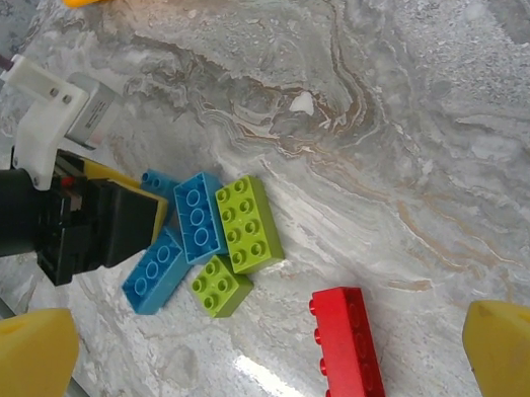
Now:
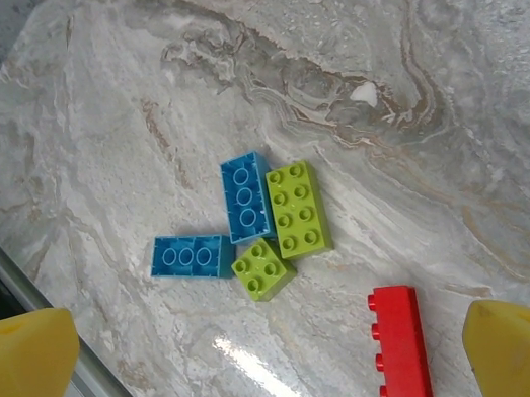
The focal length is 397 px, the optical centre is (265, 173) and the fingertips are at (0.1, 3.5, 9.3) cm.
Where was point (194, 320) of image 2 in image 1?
[165, 343]
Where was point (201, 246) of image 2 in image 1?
[166, 269]
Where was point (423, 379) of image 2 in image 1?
[363, 379]
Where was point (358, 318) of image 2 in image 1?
[311, 324]
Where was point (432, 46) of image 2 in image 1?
[359, 49]
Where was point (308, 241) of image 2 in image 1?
[255, 253]
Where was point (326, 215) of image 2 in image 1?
[275, 226]
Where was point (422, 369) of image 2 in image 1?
[363, 369]
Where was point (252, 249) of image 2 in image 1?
[206, 267]
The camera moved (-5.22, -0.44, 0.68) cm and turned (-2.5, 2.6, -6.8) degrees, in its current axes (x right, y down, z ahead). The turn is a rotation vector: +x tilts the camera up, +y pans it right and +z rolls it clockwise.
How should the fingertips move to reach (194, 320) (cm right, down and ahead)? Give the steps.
Match in image 1: (165, 343)
Lens distortion: small
Corrected for the turn = (165, 343) rotated by (2.5, -2.6, 6.8) degrees = (129, 311)
Disparity in x = 129 − 194 = -65 px
Pixels from centre = 129 − 265 = -136 px
Depth = (focal length × move right − pixels from centre × move ahead) / disparity = (397 × (-5.22) − (-136) × 0.68) / (-65) = (-2072.34 − (-92.48)) / (-65) = -1979.86 / (-65) = 30.5 cm
Right of the camera ≈ -5.6 cm
Down from the camera ≈ 11.4 cm
From the fingertips = (right, down, depth) − fingertips = (-5.6, 11.4, 30.5) − (0.1, 3.5, 9.3) = (-5.7, 7.9, 21.2) cm
Between the fingers? no
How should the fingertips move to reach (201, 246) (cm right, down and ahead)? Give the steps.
Match in image 1: (166, 269)
Lens distortion: small
Corrected for the turn = (166, 269) rotated by (2.5, -2.6, 6.8) degrees = (138, 239)
Disparity in x = 138 − 201 = -63 px
Pixels from centre = 138 − 265 = -127 px
Depth = (focal length × move right − pixels from centre × move ahead) / disparity = (397 × (-5.22) − (-127) × 0.68) / (-63) = (-2072.34 − (-86.36)) / (-63) = -1985.98 / (-63) = 31.5 cm
Right of the camera = (x − centre x) × depth / focal length = (201 − 265) × 31.5 / 397 = -5.1 cm
Down from the camera = (y − centre y) × depth / focal length = (246 − 173) × 31.5 / 397 = 5.8 cm
From the fingertips = (right, down, depth) − fingertips = (-5.1, 5.8, 31.5) − (0.1, 3.5, 9.3) = (-5.2, 2.3, 22.2) cm
Between the fingers? no
